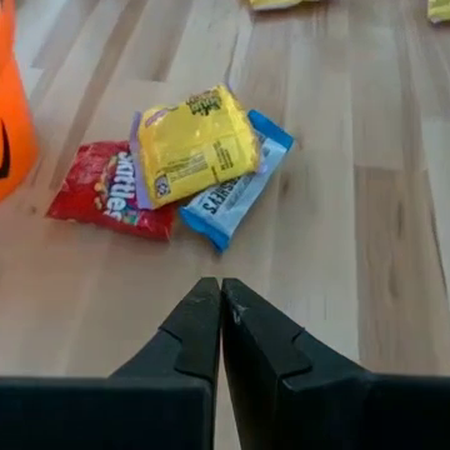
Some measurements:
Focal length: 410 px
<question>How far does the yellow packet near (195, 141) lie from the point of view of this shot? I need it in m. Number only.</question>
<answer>0.238</answer>
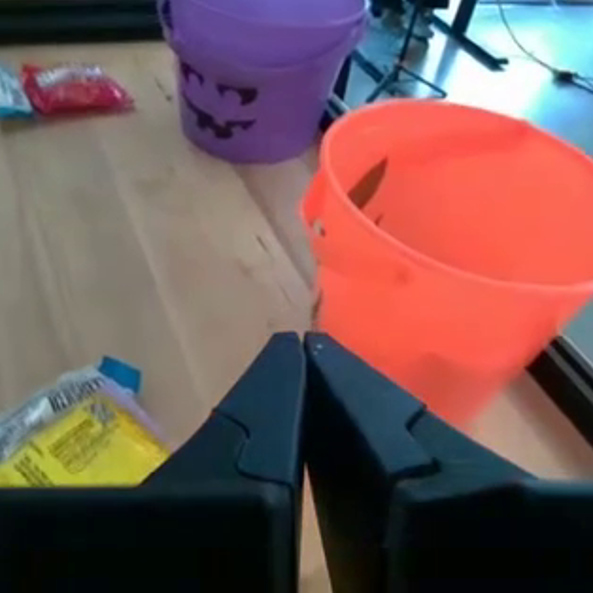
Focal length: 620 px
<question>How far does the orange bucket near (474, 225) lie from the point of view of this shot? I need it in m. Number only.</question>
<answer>0.356</answer>
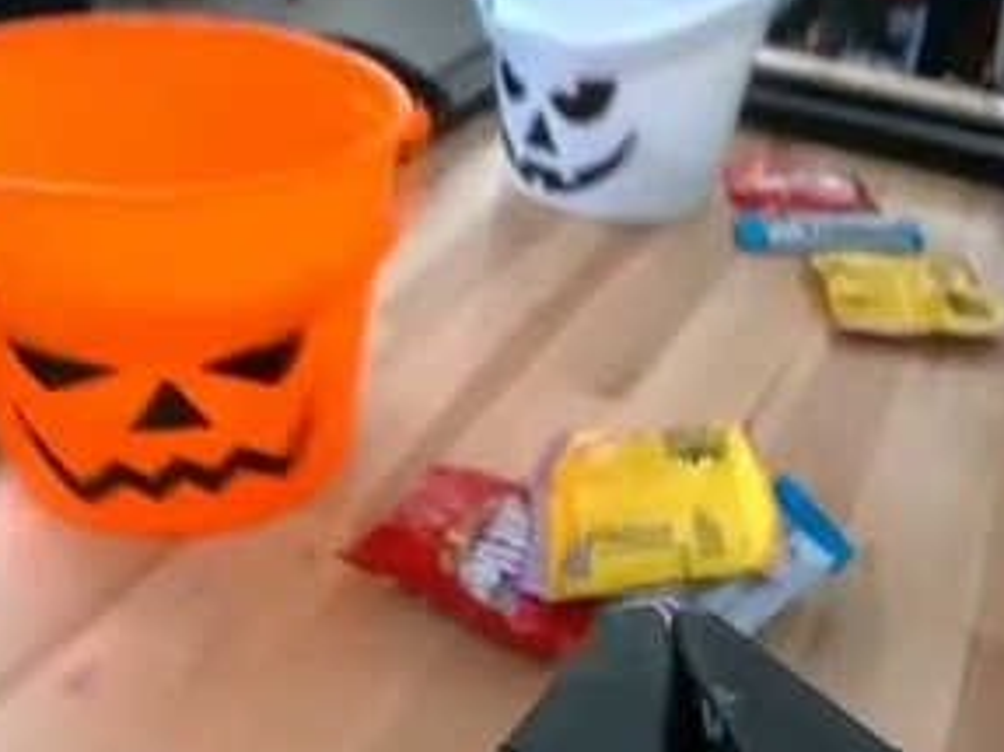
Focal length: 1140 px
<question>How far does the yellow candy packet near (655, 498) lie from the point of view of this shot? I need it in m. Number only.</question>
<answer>0.340</answer>
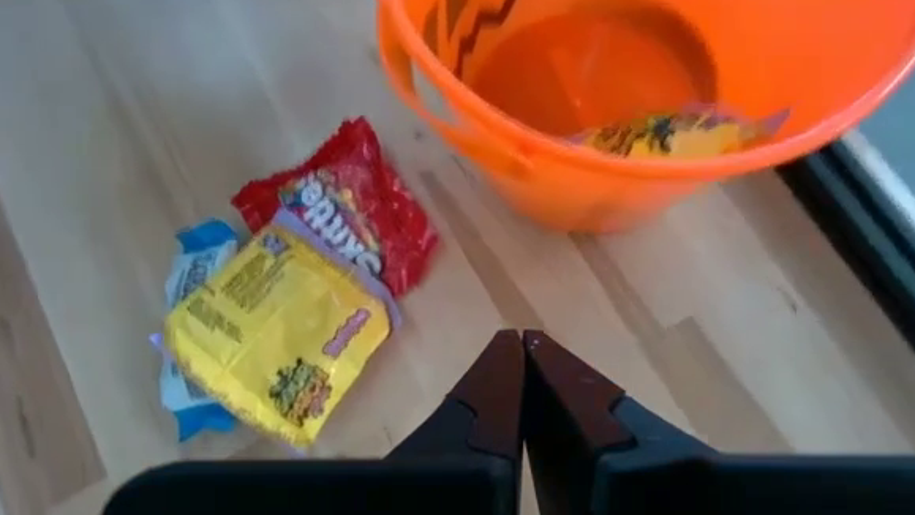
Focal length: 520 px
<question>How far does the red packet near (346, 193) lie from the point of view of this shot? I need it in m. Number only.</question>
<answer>0.225</answer>
